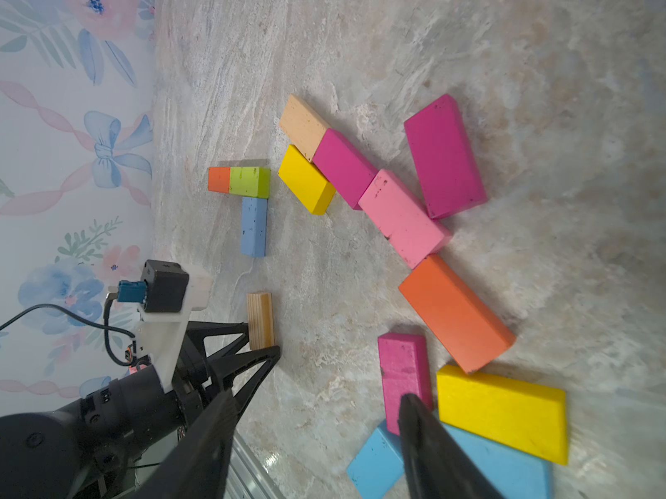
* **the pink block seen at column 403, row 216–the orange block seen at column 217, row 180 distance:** 26.2cm
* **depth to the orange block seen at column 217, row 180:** 34.9cm
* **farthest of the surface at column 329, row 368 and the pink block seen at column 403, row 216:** the surface at column 329, row 368
